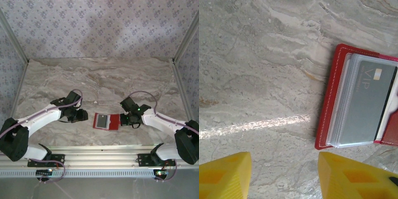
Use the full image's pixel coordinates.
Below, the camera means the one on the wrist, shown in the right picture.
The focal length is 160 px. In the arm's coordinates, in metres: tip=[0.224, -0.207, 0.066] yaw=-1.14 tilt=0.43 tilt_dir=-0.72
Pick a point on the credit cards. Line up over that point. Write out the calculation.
Credit cards: pixel (367, 99)
Where the gripper would land: (259, 123)
Error right in the picture ≈ 0.112 m
Error up in the picture ≈ 0.012 m
Picture right, in the arm's axes = (cos(yaw), sin(yaw)) = (cos(-1.14), sin(-1.14)) = (0.418, -0.909)
Picture up, in the arm's axes = (-sin(yaw), cos(yaw)) = (0.909, 0.418)
Move = error right · picture right + error up · picture up = 0.112 · (0.418, -0.909) + 0.012 · (0.909, 0.418) = (0.058, -0.097) m
Target = tip + move = (0.224, -0.207) + (0.058, -0.097) = (0.282, -0.304) m
Distance to move = √(0.058² + (-0.097)²) = 0.113 m
Already lined up (within 0.02 m)? 0.113 ≥ 0.02, so no
